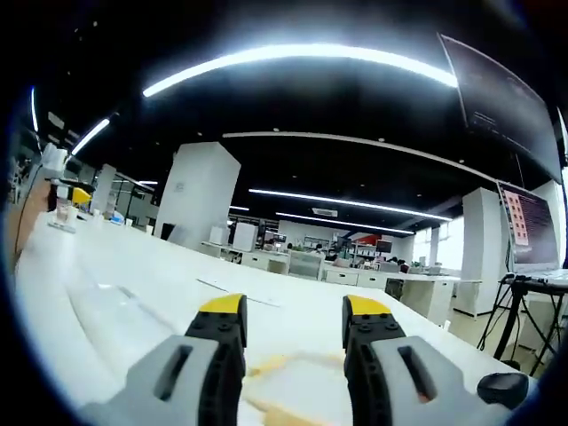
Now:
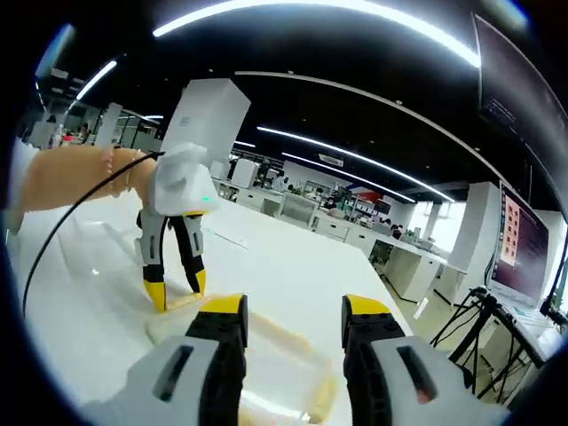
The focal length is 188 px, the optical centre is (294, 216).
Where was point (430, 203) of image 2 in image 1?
[429, 229]
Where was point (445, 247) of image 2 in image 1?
[454, 266]
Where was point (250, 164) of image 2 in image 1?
[250, 227]
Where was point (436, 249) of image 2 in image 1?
[445, 271]
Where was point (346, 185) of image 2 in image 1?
[344, 233]
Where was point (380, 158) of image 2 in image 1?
[371, 199]
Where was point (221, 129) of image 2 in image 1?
[215, 193]
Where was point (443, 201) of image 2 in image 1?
[440, 223]
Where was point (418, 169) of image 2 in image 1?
[410, 199]
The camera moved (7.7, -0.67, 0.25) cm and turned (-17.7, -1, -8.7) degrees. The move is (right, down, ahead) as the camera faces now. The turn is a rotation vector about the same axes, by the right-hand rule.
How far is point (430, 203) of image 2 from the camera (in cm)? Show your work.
Match in image 1: (429, 229)
Lens distortion: too large to triangulate
Estimated depth ≈ 442.4 cm
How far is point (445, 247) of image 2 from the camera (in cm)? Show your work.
Match in image 1: (454, 266)
Lens distortion: too large to triangulate
Estimated depth ≈ 376.5 cm
